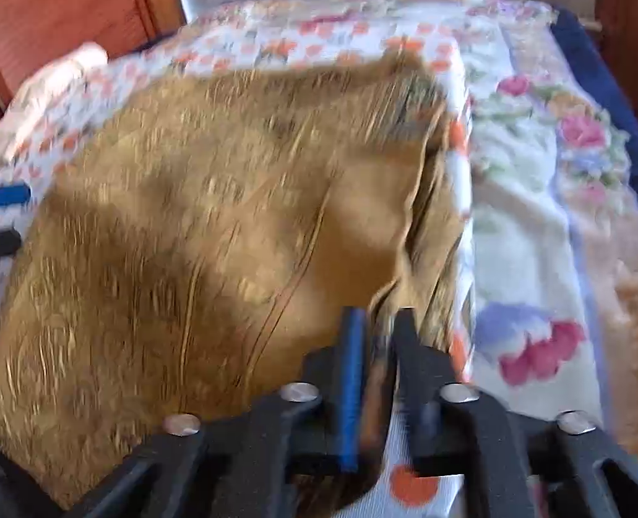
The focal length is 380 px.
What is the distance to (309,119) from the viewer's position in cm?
22.1

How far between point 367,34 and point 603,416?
50.1 centimetres

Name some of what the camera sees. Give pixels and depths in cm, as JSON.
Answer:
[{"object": "floral blanket", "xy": [534, 235], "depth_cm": 47.1}, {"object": "golden-brown cloth", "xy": [181, 235], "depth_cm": 17.0}]

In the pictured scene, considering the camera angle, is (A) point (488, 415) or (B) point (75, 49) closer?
(A) point (488, 415)

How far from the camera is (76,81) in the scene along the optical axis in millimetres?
479

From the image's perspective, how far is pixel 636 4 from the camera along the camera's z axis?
0.91 m

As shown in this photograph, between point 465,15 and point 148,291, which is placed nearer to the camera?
point 148,291

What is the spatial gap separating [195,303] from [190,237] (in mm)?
35

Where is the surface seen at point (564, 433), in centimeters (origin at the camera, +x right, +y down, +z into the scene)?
(4.7, 3.7, 5.9)

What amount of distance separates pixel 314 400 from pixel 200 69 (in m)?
0.40

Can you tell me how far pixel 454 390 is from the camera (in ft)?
0.25

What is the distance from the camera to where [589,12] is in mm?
1321

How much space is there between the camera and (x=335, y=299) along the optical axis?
0.453ft

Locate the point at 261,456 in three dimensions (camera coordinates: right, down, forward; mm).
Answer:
(-12, 37, 63)

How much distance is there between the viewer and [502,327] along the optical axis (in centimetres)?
40.9

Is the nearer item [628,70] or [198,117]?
[198,117]

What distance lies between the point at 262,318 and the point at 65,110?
486 mm

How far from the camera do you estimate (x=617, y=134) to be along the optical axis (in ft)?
1.84
